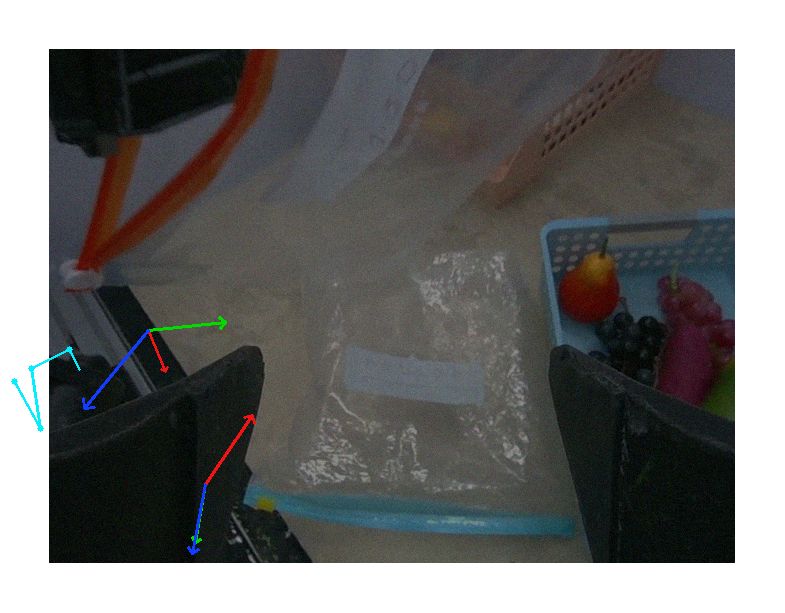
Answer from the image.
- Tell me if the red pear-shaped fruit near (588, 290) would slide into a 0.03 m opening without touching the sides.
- Nope
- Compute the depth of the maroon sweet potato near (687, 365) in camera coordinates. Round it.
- The range from the camera to the maroon sweet potato near (687, 365) is 0.40 m.
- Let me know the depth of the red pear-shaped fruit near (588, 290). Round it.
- The red pear-shaped fruit near (588, 290) is at a depth of 0.45 m.
